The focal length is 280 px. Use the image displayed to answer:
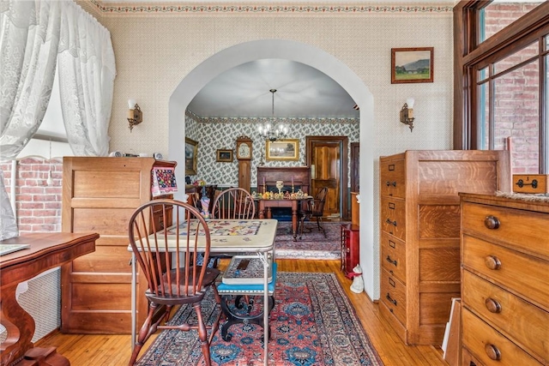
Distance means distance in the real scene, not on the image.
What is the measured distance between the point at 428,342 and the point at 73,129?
3159 mm

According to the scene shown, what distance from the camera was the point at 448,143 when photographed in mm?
2723

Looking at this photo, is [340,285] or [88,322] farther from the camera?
[340,285]

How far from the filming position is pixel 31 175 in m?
2.16

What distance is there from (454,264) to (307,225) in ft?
15.9

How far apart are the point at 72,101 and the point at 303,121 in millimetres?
6190

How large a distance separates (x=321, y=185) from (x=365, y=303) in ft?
17.9

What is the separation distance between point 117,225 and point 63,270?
0.54m

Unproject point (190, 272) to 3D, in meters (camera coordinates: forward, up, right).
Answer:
(2.02, -0.65, -0.61)

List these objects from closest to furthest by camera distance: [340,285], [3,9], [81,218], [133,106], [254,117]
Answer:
[3,9] < [81,218] < [133,106] < [340,285] < [254,117]

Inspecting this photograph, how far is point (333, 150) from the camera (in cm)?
797

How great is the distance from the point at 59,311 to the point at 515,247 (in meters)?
2.99

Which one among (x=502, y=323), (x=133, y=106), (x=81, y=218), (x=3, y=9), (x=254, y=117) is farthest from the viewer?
(x=254, y=117)

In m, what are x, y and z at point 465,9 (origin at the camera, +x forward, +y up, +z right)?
(2.59, 1.62, 1.78)

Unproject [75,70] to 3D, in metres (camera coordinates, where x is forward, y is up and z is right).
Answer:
(2.17, 0.88, -1.56)

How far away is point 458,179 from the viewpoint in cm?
198

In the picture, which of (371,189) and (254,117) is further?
(254,117)

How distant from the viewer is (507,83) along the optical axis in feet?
7.04

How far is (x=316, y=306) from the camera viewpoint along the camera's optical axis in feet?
8.54

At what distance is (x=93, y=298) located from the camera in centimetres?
218

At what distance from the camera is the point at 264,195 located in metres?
5.57

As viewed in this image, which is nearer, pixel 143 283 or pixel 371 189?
pixel 143 283

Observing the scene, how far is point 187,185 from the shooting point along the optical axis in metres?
5.91
